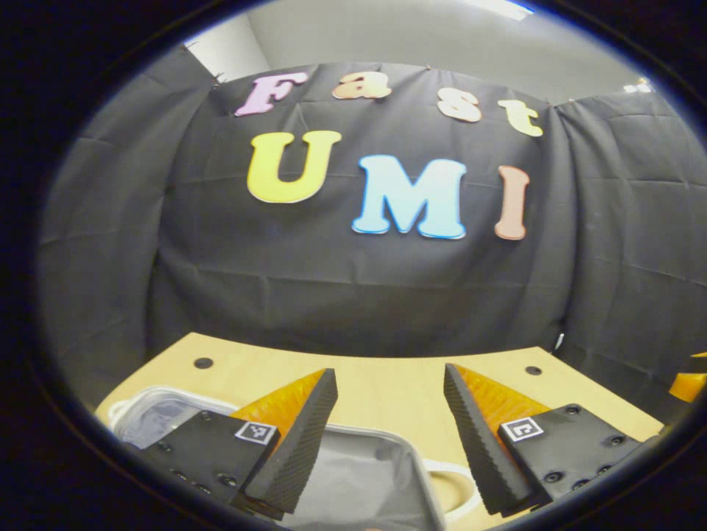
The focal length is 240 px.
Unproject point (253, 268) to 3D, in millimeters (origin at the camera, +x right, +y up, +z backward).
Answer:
(-387, -13, -854)

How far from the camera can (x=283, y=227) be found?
84.1cm

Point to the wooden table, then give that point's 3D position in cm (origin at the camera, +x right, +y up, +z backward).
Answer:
(388, 383), at (7.3, -31.7, -48.8)

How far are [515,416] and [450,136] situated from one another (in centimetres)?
104.1

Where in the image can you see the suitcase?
(366, 472)

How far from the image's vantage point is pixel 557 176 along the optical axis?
67.8 centimetres

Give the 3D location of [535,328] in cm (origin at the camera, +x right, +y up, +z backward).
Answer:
(70.3, -28.4, -68.8)

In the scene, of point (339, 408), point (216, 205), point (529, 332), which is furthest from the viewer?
point (216, 205)

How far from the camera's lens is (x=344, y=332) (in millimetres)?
824

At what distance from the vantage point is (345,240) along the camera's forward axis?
822 mm

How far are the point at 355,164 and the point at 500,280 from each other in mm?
756

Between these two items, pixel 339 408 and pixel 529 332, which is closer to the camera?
pixel 339 408

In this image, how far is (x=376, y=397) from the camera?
1.423 ft

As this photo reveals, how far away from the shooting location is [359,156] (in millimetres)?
812

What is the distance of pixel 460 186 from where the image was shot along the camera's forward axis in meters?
0.78

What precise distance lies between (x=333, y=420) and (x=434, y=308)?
58.3cm

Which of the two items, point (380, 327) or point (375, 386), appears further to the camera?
point (380, 327)

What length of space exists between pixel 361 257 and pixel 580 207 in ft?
3.14

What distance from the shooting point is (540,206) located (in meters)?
0.74
